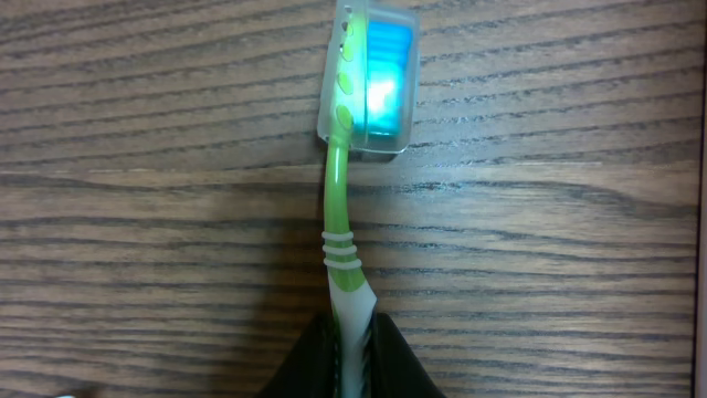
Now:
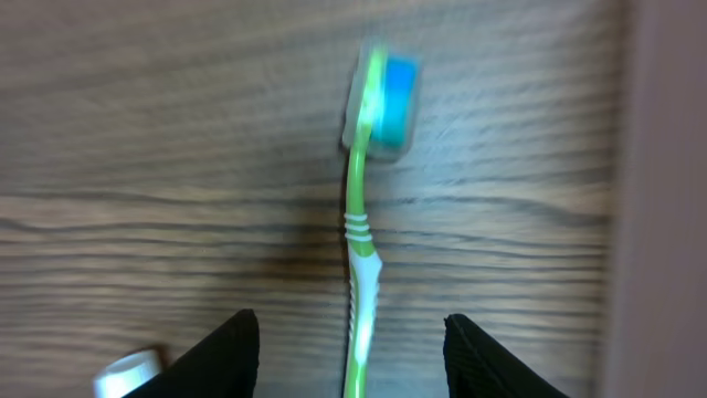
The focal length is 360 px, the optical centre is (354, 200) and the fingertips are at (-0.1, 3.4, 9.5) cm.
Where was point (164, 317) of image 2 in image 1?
[98, 346]
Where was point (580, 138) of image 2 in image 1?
[657, 104]
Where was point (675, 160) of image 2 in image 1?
out of view
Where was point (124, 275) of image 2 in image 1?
[45, 288]
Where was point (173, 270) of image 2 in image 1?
[113, 280]
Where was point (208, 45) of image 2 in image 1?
out of view
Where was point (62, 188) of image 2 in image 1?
out of view
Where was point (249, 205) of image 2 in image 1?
[216, 192]
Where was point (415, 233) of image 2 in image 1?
[439, 229]
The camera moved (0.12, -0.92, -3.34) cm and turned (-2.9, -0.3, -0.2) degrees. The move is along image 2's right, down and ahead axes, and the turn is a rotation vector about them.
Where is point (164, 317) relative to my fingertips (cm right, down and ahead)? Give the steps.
Match in image 1: (98, 346)
Lens distortion: small
Without the rotation = (98, 346) rotated by (2.9, 0.3, 0.2) degrees = (105, 324)
Disparity in x = 105 - 164 = -59 px
Pixels from centre = 105 - 354 = -249 px
Depth = (focal length * move right - pixels from centre * move ahead) / disparity = (360 * 0.12 - (-249) * (-3.34)) / (-59) = (43.2 - 831.66) / (-59) = -788.46 / (-59) = 13.4 cm
Right of the camera = (x - centre x) * depth / focal length = (164 - 354) * 13.4 / 360 = -7.1 cm
Down from the camera = (y - centre y) * depth / focal length = (317 - 200) * 13.4 / 360 = 4.4 cm
From the fingertips = (right, down, depth) - fingertips = (-7.1, 4.4, 13.4) - (-0.1, 3.4, 9.5) = (-7.0, 1.0, 3.9) cm
Would closing now pinch that exact spot? no
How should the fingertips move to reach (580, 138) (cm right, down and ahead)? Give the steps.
Match in image 1: (657, 104)
Lens distortion: small
Without the rotation = (657, 104) rotated by (2.9, 0.3, 0.2) degrees = (665, 85)
Disparity in x = 665 - 580 = 85 px
Pixels from centre = 665 - 354 = 311 px
Depth = (focal length * move right - pixels from centre * move ahead) / disparity = (360 * 0.12 - 311 * (-3.34)) / 85 = (43.2 - (-1038.74)) / 85 = 1081.94 / 85 = 12.7 cm
Right of the camera = (x - centre x) * depth / focal length = (580 - 354) * 12.7 / 360 = 8.0 cm
Down from the camera = (y - centre y) * depth / focal length = (138 - 200) * 12.7 / 360 = -2.2 cm
From the fingertips = (right, down, depth) - fingertips = (8.0, -2.2, 12.7) - (-0.1, 3.4, 9.5) = (8.1, -5.6, 3.2) cm
Would closing now pinch that exact spot? no
